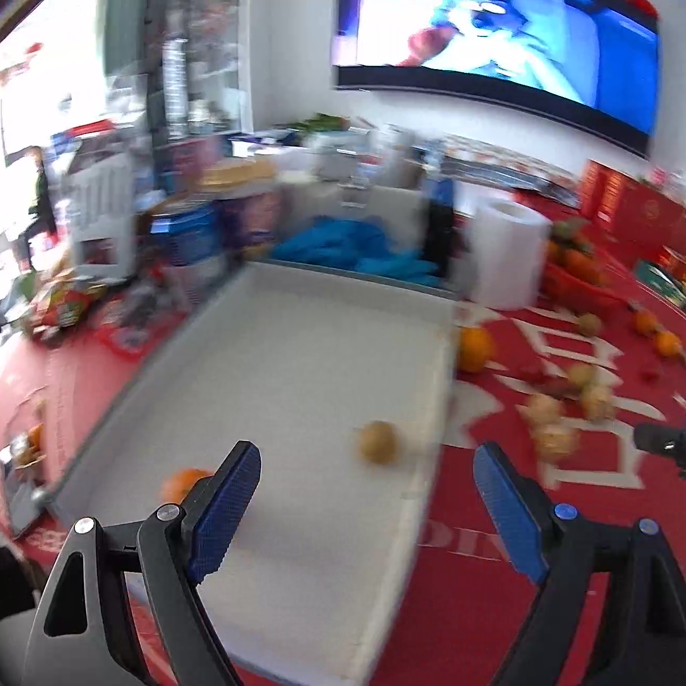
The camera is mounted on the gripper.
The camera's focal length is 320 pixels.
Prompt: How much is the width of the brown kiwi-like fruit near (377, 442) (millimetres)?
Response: Looks like 26 millimetres.

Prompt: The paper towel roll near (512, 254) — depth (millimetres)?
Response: Somewhere near 272 millimetres.

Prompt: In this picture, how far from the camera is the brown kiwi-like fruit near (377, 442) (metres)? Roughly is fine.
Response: That's 0.18 metres.

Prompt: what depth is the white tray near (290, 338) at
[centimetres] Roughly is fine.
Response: The white tray near (290, 338) sits about 27 centimetres away.

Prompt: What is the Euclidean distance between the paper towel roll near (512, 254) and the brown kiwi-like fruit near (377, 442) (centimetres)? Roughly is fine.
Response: roughly 22 centimetres

